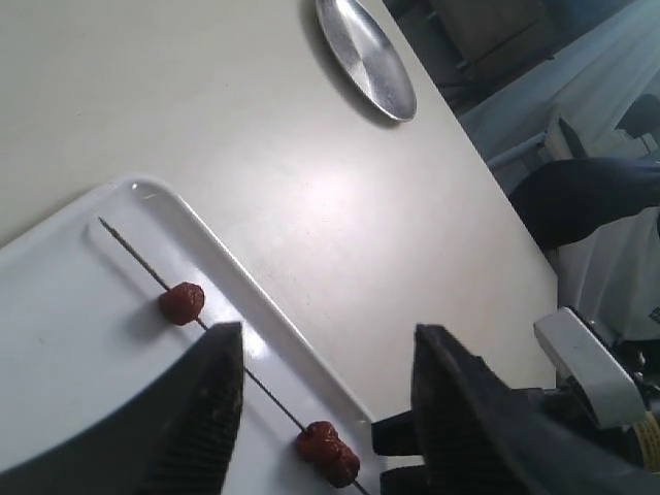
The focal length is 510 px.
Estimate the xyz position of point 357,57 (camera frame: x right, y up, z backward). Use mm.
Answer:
(37, 214, -651)

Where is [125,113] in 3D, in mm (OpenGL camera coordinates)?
(-130, 70, -327)

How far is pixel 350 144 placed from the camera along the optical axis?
0.538 m

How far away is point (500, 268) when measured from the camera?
718mm

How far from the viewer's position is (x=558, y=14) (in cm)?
304.1

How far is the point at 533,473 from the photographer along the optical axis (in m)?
0.063

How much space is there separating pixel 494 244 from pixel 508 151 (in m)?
1.200

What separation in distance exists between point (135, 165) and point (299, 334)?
0.152 m

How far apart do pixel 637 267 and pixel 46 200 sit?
0.883 meters

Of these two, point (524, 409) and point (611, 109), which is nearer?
point (524, 409)

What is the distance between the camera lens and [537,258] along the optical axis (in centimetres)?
87.5

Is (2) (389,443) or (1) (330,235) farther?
(1) (330,235)

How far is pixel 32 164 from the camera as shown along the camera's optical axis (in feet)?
0.870

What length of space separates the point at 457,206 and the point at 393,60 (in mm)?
225

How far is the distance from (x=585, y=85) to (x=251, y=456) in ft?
6.385

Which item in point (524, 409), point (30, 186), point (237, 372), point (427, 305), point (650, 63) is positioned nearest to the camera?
point (524, 409)

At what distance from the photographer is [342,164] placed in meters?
0.509

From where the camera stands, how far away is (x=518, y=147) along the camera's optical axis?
1784 millimetres

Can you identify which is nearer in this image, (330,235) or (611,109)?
(330,235)

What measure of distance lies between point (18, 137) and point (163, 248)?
93 millimetres

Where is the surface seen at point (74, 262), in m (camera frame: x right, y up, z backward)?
(-0.127, -0.019, -0.257)

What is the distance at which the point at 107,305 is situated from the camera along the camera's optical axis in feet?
0.853

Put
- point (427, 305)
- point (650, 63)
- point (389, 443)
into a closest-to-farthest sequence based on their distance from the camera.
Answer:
point (389, 443) < point (427, 305) < point (650, 63)
